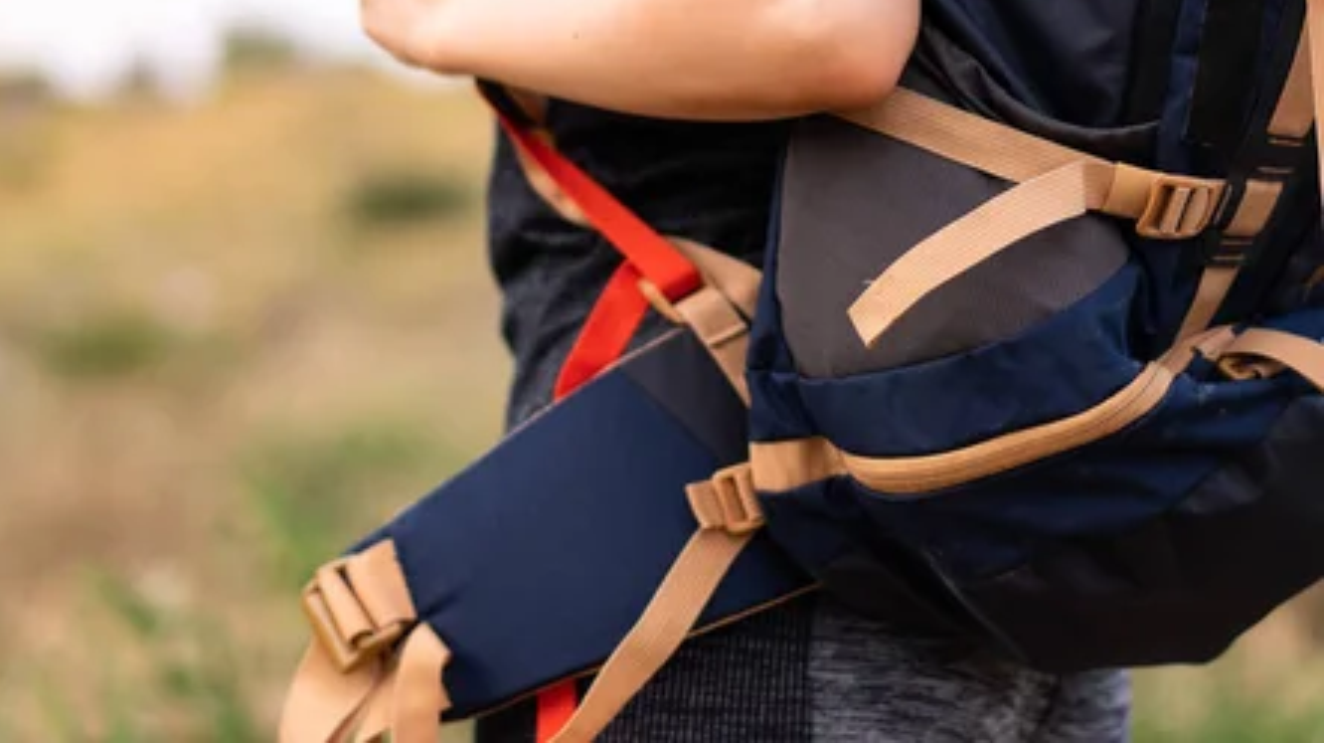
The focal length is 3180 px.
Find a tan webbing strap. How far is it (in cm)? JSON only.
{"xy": [1015, 207], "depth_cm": 135.2}
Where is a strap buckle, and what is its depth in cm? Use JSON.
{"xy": [344, 619], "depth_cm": 151.5}
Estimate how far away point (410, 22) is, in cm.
153.8
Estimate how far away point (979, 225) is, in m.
1.356
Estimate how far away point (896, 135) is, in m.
1.381
